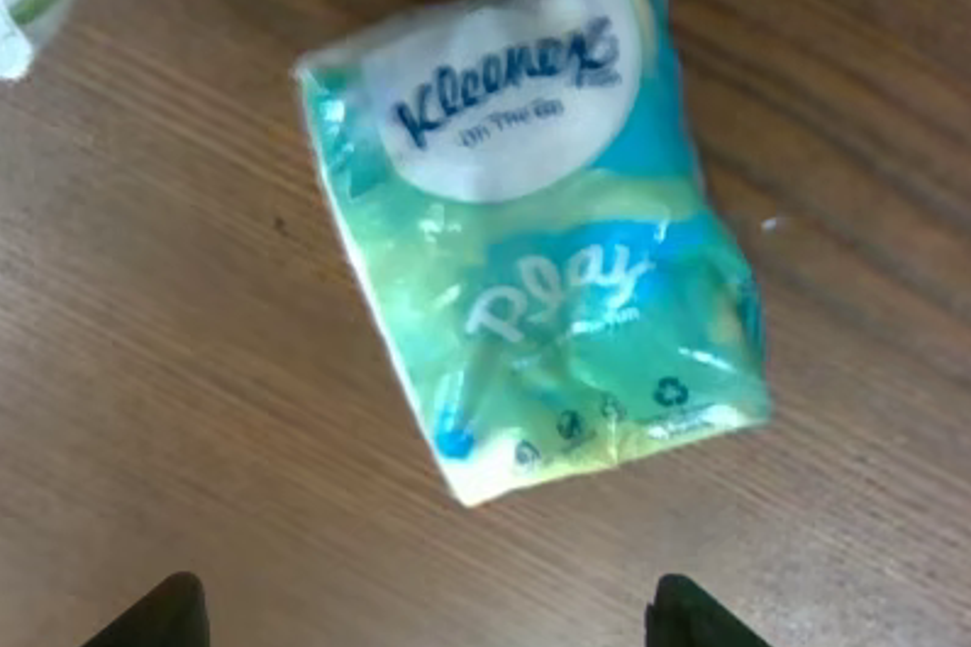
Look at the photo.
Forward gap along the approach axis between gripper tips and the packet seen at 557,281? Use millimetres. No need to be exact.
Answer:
29 mm
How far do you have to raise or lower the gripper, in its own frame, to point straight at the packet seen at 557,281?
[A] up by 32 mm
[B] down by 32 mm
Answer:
A
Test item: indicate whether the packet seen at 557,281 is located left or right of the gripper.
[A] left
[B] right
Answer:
B
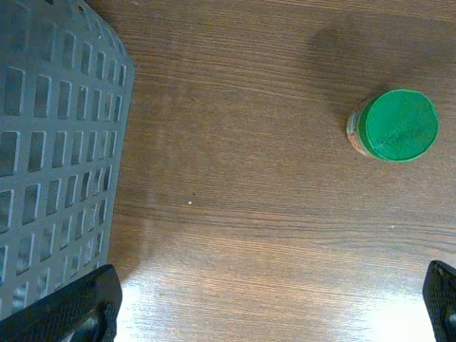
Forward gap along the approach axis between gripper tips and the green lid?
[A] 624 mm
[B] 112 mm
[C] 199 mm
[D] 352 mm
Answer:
C
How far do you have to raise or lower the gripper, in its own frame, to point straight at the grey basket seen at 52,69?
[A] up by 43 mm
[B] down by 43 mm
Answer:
A
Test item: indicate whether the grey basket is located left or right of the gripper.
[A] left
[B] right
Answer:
A
